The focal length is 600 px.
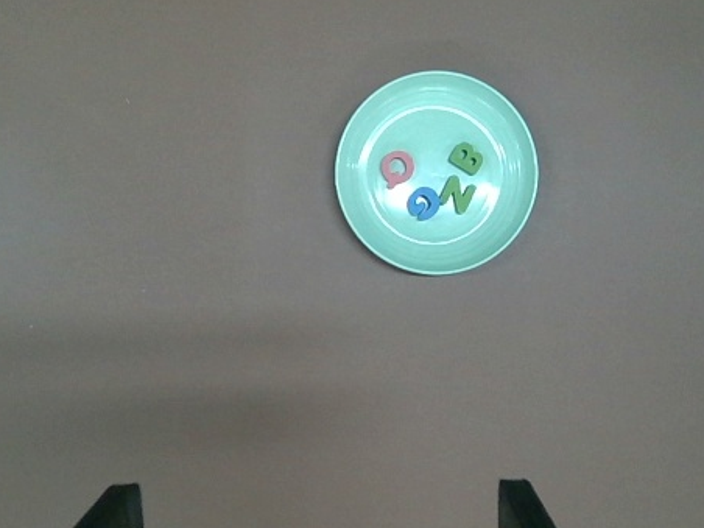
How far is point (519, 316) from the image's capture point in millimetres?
609

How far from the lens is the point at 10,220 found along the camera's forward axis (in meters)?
0.606

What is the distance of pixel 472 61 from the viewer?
60.7cm

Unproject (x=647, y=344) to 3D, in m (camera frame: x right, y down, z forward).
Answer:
(0.302, 0.083, 0.610)

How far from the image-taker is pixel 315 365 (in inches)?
23.94

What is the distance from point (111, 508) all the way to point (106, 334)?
0.512m

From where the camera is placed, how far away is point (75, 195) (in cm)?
60.6

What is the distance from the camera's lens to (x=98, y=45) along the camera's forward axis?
1.984 ft

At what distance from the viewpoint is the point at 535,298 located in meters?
0.609

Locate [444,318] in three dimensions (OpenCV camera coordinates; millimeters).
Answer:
(93, 55, 608)

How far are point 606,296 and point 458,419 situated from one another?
0.196m

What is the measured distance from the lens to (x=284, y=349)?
0.608m

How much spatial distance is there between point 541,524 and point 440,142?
0.512m

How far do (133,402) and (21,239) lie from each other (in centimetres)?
19.9

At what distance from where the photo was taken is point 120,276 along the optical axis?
60.7cm

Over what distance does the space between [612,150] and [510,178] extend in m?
0.114

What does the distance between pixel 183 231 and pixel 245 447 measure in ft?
0.745

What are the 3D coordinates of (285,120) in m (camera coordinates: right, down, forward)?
(-0.066, -0.143, 0.606)
